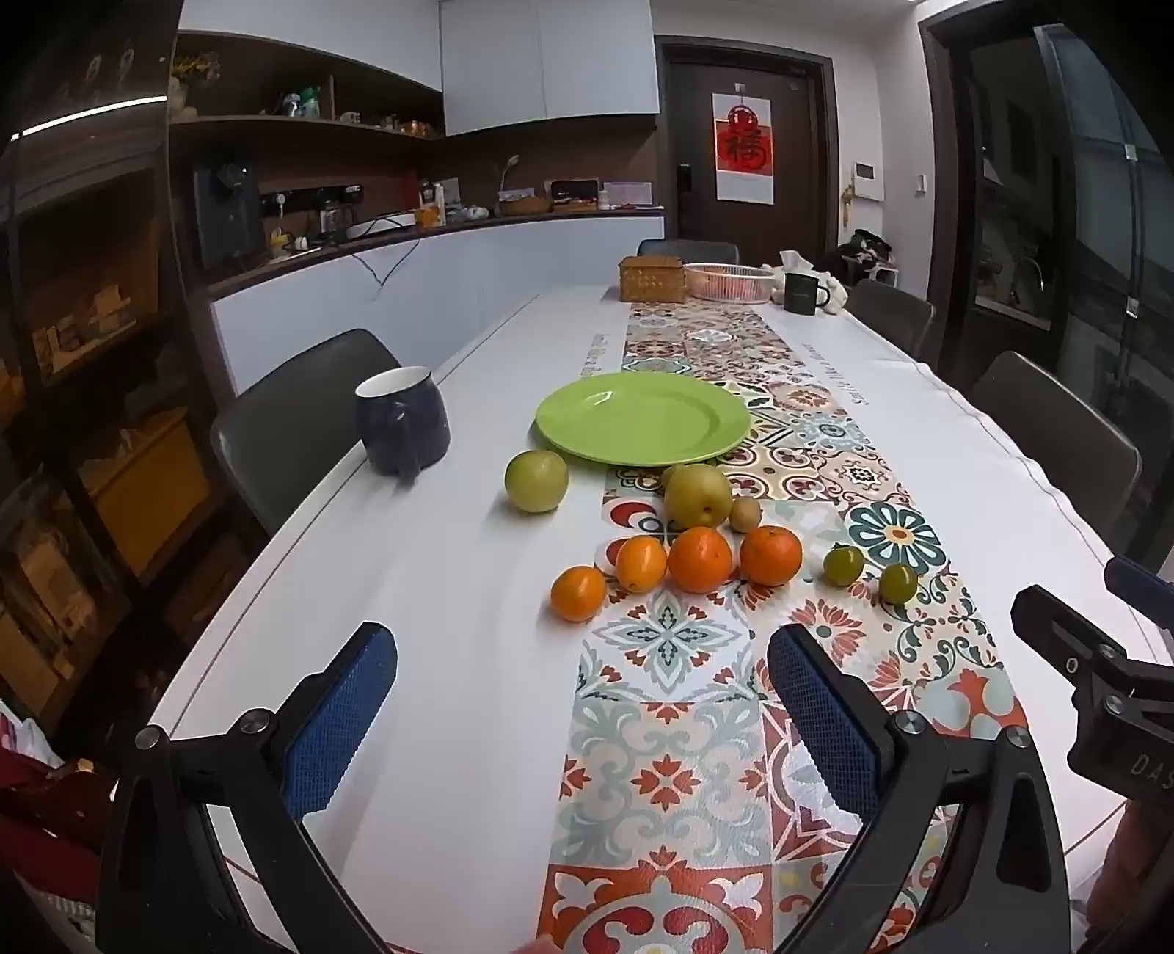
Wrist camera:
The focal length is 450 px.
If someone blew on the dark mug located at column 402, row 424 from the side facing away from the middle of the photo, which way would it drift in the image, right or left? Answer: right
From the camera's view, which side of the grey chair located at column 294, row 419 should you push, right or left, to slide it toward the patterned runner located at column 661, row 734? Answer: left
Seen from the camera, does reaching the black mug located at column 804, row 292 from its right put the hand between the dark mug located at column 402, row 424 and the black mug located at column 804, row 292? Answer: no
